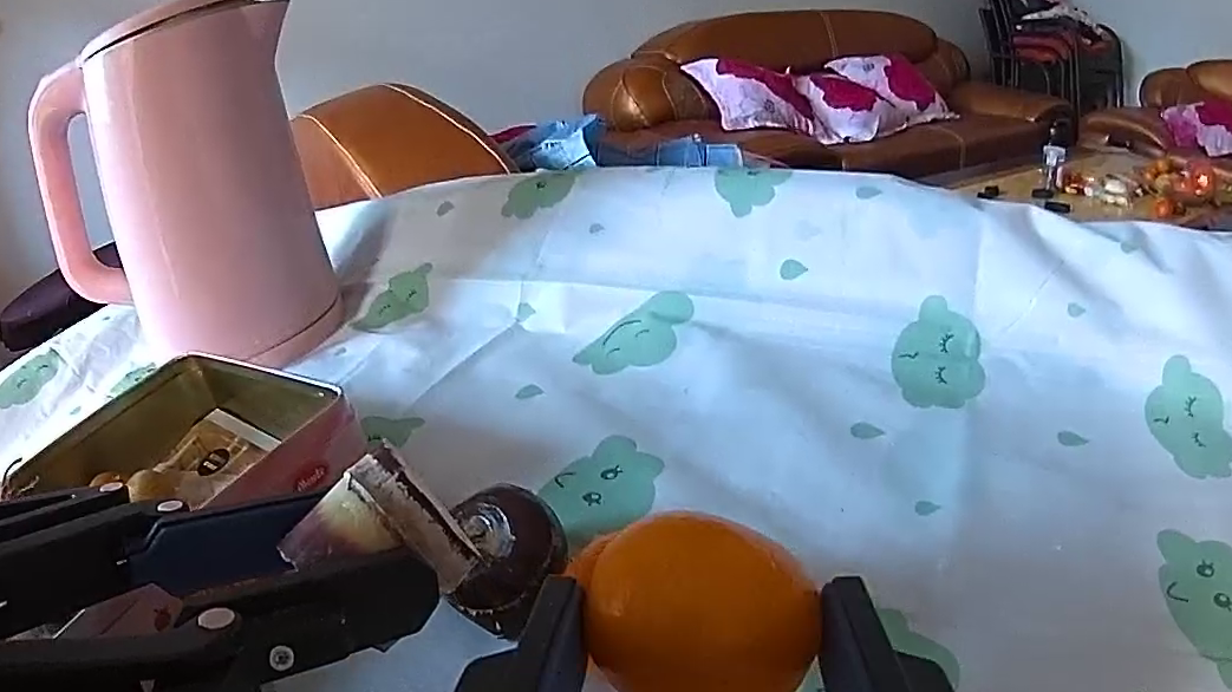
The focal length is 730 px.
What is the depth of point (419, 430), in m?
0.305
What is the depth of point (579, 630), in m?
0.111
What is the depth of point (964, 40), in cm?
368.8
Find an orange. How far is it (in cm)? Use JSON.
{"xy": [699, 611], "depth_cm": 10.6}
